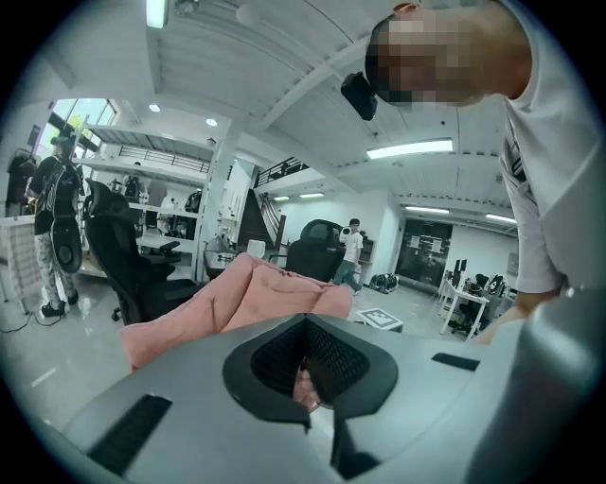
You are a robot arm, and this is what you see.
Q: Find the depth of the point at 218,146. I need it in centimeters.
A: 145.1 centimeters
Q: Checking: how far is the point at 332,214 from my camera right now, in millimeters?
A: 5007 millimeters
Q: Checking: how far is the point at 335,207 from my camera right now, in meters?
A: 4.947 meters
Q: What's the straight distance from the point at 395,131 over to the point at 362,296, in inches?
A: 137.8 inches
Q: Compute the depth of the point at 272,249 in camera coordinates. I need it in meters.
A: 5.860 meters
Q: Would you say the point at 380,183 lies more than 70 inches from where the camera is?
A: yes
